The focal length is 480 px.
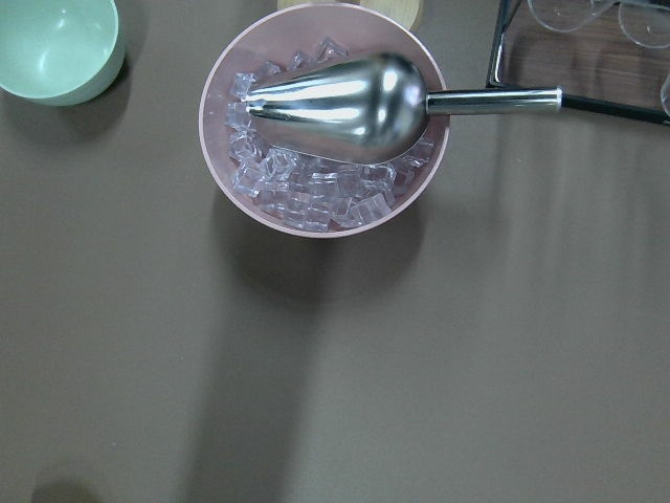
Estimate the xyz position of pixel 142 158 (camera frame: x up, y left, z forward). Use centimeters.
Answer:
(9.0, 19.2, 48.0)

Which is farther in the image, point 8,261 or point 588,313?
point 8,261

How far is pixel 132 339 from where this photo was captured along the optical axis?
448 mm

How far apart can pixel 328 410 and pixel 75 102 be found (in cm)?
37.3

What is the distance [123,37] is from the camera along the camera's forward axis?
18.23 inches

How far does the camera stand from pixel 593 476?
1.352ft

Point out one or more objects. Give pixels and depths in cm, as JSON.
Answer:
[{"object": "scoop", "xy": [326, 121], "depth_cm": 37.2}]

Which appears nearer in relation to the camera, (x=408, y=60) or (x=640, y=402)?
(x=408, y=60)

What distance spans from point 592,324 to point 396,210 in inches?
8.63

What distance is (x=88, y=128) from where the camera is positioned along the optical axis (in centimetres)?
48.8

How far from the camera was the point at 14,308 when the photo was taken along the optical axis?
1.498 feet

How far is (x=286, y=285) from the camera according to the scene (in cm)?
45.2

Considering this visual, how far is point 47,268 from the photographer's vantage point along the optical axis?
46.3 cm

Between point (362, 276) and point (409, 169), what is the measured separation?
109 millimetres

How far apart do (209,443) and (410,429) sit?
0.583 ft

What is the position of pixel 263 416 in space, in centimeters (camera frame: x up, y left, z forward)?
(-14.8, 6.5, 43.1)

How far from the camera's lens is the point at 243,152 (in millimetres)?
417

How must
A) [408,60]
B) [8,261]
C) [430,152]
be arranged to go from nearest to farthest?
[408,60], [430,152], [8,261]
